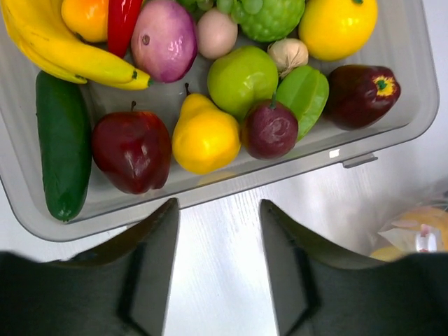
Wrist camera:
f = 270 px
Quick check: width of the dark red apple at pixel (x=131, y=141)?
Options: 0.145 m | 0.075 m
0.075 m
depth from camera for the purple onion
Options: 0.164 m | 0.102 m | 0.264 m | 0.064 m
0.264 m
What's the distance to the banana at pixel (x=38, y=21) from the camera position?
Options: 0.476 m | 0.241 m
0.241 m
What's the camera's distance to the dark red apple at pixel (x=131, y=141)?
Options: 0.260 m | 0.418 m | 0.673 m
0.260 m
